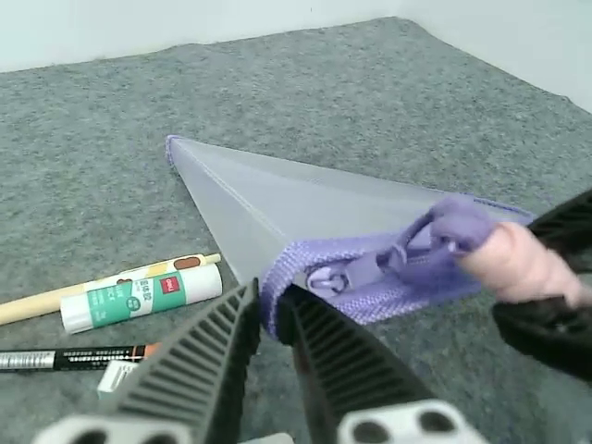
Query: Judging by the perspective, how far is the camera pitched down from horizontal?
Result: 43°
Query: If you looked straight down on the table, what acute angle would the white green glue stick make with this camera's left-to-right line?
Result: 25°
